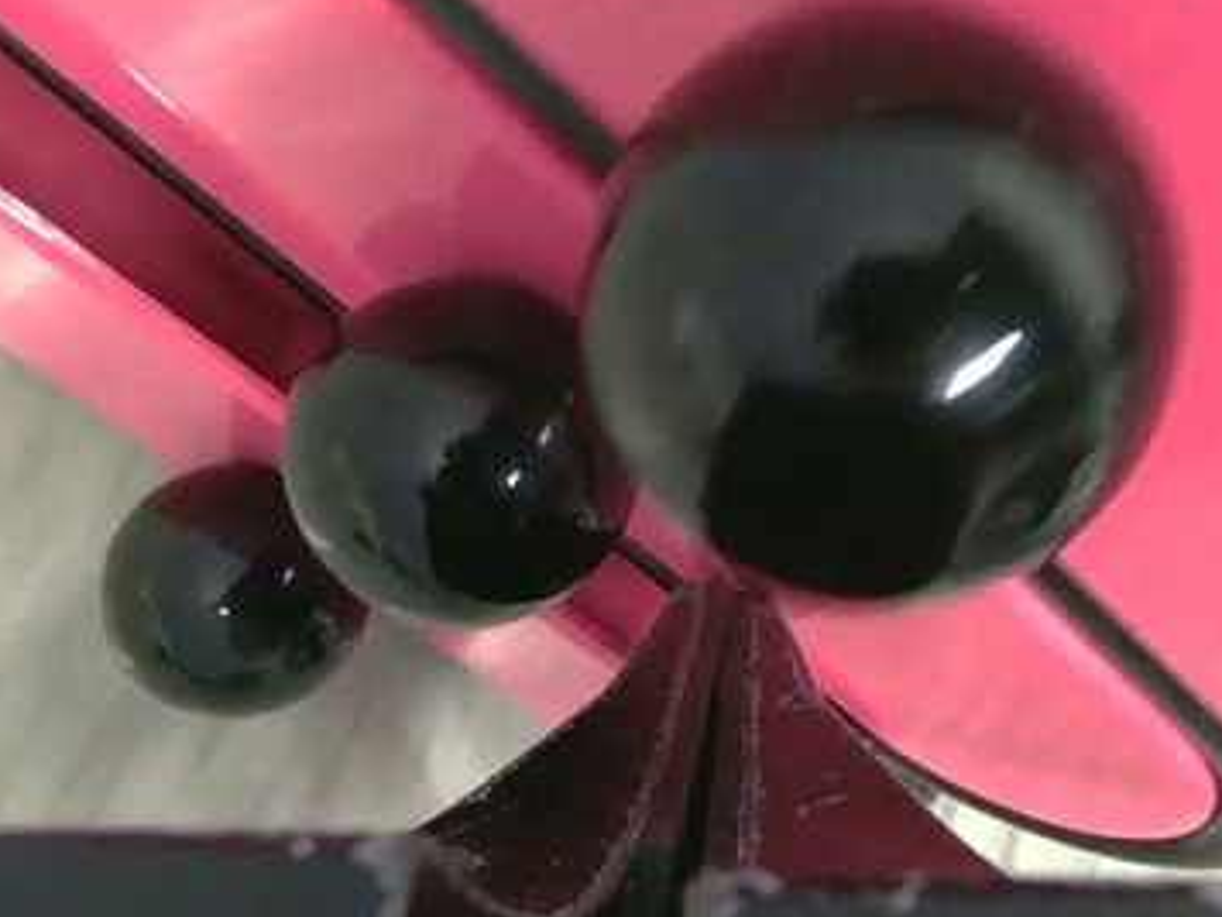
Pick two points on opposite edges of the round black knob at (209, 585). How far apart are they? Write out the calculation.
Physical span: about 3.0 cm
Endpoints: (151, 497), (287, 703)
Span in the image = sqrt((287 - 151)^2 + (703 - 497)^2) = 247 px
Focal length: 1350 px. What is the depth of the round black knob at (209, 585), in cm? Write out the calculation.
Distance = focal length * physical span / span in the image = 1350 * 3.0 / 247 = 16.4 cm
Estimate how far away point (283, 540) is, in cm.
16.0
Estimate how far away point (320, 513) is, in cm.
13.0
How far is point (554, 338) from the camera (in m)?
0.129
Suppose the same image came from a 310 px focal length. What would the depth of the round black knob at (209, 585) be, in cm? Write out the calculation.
Distance = focal length * physical span / span in the image = 310 * 3.0 / 247 = 3.8 cm
